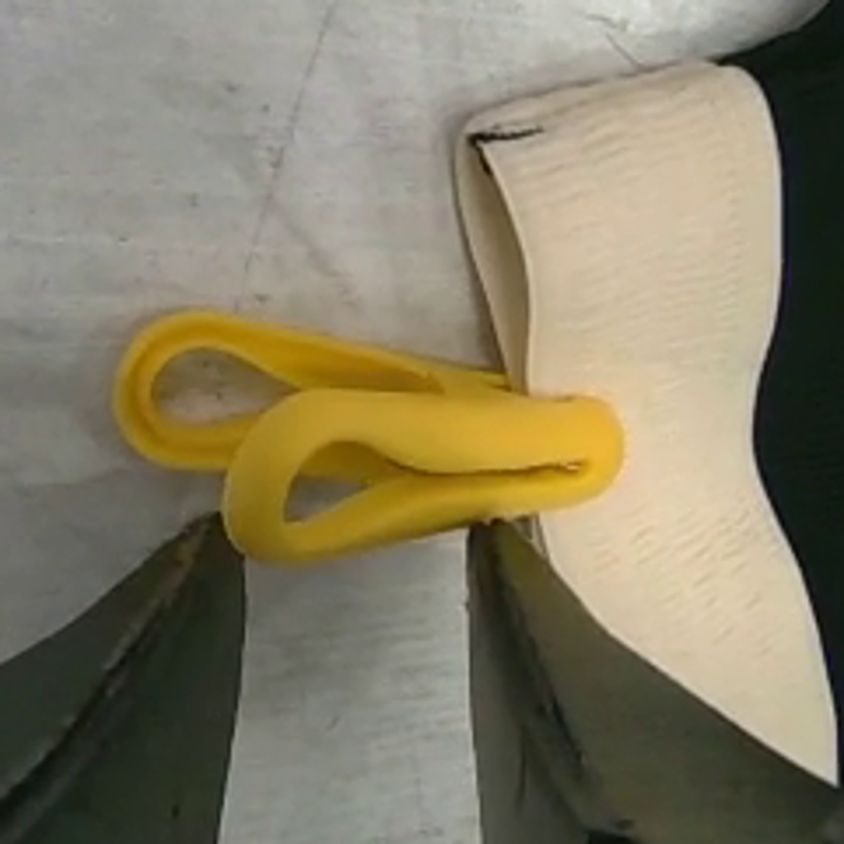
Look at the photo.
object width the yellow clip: 0.023m
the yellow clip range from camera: 0.152m
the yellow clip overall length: 0.054m
